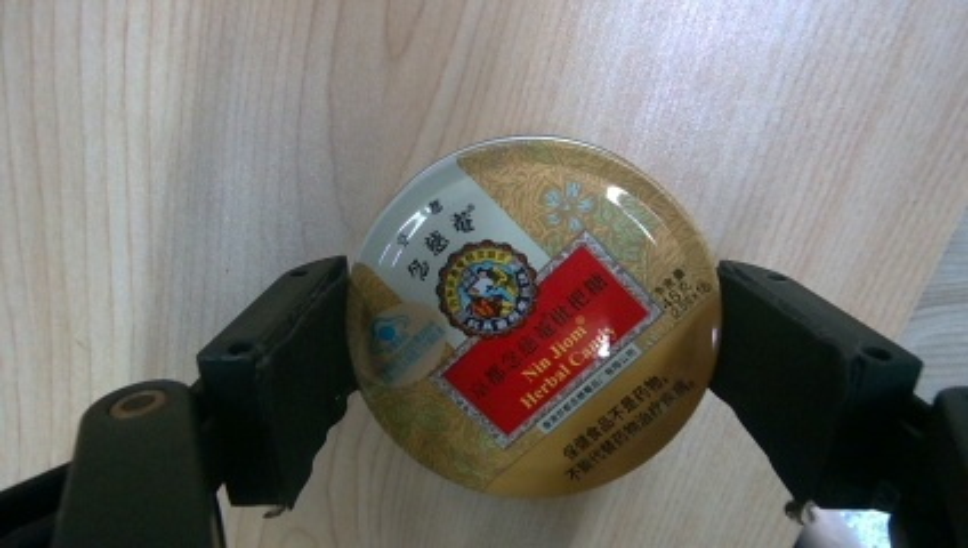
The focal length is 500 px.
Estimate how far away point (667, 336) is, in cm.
8.0
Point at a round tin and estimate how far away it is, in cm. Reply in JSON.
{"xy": [533, 313], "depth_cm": 8.0}
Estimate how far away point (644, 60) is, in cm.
10.1
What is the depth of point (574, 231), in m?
0.08
